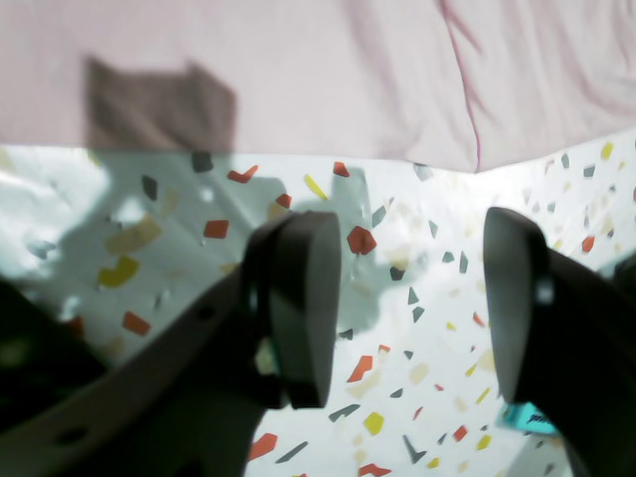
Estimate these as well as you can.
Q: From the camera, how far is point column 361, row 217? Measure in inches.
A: 8.4 inches
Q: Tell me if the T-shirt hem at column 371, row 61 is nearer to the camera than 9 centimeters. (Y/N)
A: N
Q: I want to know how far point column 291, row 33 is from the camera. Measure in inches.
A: 7.3 inches
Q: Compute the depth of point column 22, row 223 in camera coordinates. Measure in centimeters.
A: 16.5 centimeters
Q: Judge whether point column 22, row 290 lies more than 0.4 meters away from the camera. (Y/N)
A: N
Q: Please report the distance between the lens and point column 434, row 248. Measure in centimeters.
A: 23.4 centimeters
